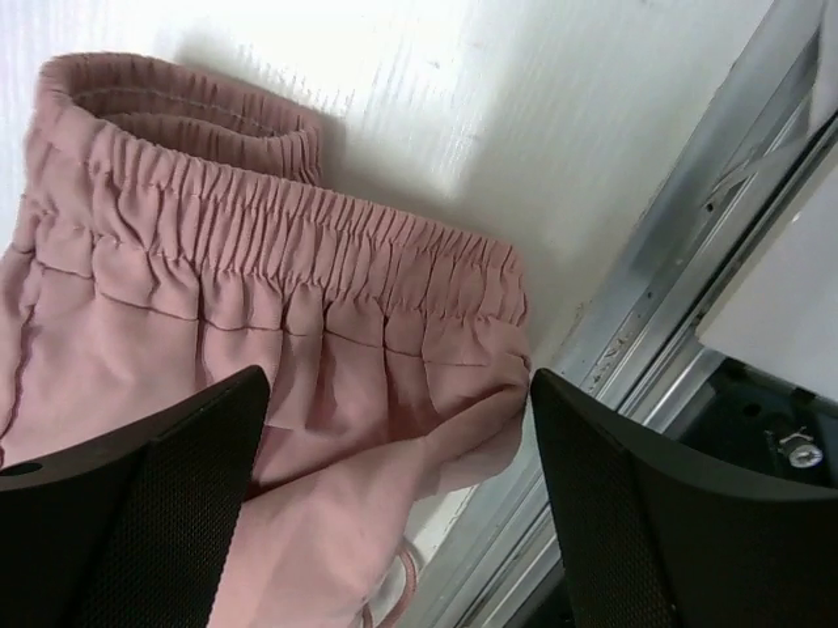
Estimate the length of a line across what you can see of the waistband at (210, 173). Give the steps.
Actual size ≈ 13.3 cm
Endpoints: (32, 130), (512, 248)
Apparent size = sqrt((512 - 32)^2 + (248 - 130)^2) = 494 px
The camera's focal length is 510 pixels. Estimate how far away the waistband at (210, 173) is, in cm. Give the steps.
Depth = focal length * actual size / apparent size = 510 * 13.3 / 494 = 13.7 cm
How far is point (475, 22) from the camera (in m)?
0.149
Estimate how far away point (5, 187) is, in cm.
19.6
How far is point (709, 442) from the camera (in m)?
0.198
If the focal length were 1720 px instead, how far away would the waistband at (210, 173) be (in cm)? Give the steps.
Depth = focal length * actual size / apparent size = 1720 * 13.3 / 494 = 46.3 cm
